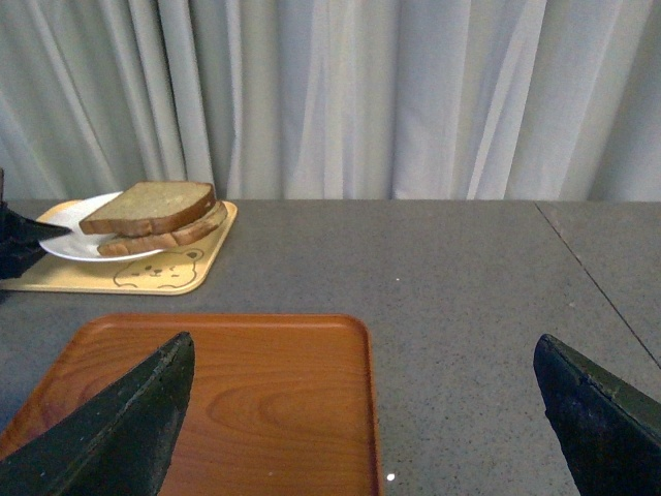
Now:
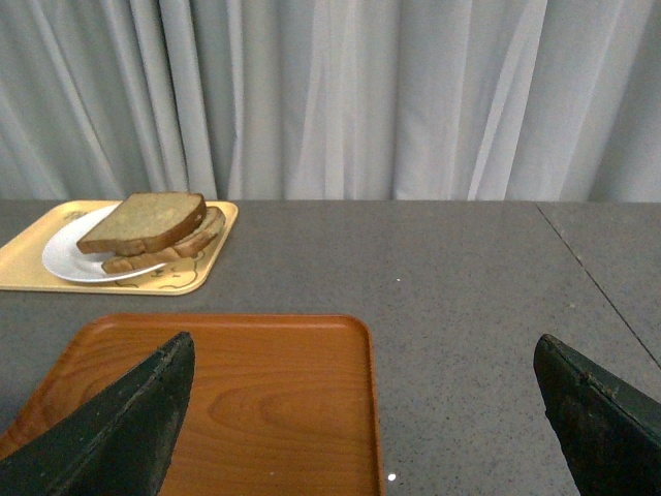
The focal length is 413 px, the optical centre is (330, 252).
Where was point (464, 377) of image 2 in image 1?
[463, 377]
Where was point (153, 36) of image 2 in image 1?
[152, 36]
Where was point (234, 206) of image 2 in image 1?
[234, 205]
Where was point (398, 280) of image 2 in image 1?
[397, 280]
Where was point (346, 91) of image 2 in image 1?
[345, 90]
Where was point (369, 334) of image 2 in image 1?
[368, 333]
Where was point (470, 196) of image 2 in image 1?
[469, 196]
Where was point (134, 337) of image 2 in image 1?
[133, 337]
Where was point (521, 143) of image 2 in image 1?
[520, 142]
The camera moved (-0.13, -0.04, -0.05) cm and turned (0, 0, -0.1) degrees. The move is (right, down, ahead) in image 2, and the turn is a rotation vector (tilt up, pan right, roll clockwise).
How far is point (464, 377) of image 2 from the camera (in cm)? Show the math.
Match in image 1: (463, 377)
Lens distortion: small
Without the rotation = (463, 377) rotated by (0, 0, 0.1) degrees = (463, 377)
Shift in x = 463 - 464 = -1 px, too small to triangulate
Depth by eye ~ 38.8 cm
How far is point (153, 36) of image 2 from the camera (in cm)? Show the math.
Match in image 1: (152, 36)
Lens distortion: small
Without the rotation = (152, 36) rotated by (0, 0, 0.1) degrees = (152, 36)
Shift in x = 152 - 153 = -1 px, too small to triangulate
Depth by eye ~ 55.6 cm
